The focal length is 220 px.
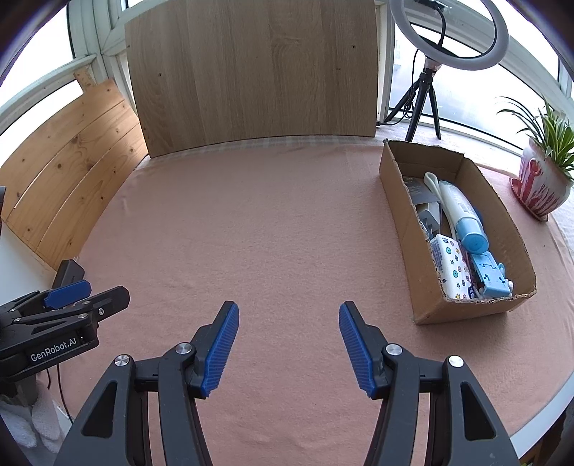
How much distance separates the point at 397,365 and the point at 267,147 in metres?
0.431

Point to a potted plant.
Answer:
(542, 179)

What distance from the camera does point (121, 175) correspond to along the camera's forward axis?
1.325ft

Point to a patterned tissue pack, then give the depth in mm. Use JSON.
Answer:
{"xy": [450, 263], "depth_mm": 172}

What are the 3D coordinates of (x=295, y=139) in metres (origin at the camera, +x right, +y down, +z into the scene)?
(0.016, -0.226, 0.422)

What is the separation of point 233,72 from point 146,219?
0.335 metres

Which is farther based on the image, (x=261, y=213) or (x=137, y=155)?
(x=137, y=155)

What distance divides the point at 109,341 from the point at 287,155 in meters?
0.417

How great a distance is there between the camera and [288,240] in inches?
10.53

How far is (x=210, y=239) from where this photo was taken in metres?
0.279

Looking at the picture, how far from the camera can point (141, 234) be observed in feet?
0.976

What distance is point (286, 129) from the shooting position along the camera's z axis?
42.7 centimetres

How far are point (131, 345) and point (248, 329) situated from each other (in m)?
0.151

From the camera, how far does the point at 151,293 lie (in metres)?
0.236

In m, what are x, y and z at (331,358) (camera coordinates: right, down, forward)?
(0.040, 0.102, 0.183)

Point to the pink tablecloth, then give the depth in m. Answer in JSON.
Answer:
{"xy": [269, 232], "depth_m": 0.277}

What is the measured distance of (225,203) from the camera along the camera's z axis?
31.8cm

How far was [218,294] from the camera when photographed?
0.232m

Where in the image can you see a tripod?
(431, 53)

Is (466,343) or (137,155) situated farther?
(137,155)

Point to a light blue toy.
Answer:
(490, 274)

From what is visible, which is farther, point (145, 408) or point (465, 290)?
point (465, 290)

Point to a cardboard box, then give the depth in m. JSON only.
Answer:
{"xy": [409, 228], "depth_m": 0.212}
